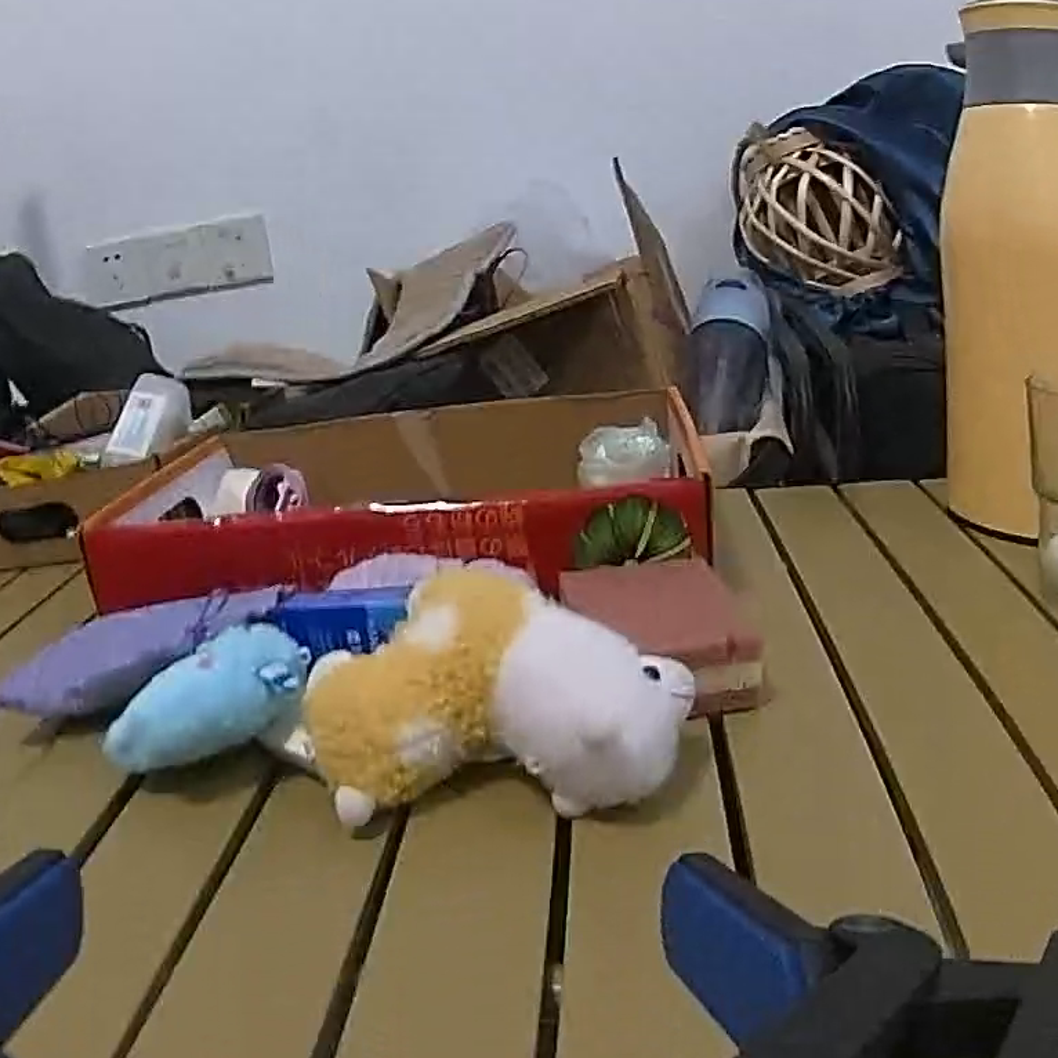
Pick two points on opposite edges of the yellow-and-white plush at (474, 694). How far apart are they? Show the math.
Real size ≈ 13.8 cm
Edges: (304, 705), (692, 681)
Size in the image = √((692 − 304)² + (705 − 681)²) = 389 px
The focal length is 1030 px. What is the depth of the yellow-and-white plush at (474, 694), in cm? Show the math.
Distance from the camera = focal length × real size / size in the image = 1030 × 13.8 / 389 = 36.5 cm
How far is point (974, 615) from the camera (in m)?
0.434
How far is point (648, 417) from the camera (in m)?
0.666
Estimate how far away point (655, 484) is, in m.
0.460
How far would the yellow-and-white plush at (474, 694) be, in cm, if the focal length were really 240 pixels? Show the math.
Distance from the camera = focal length × real size / size in the image = 240 × 13.8 / 389 = 8.5 cm
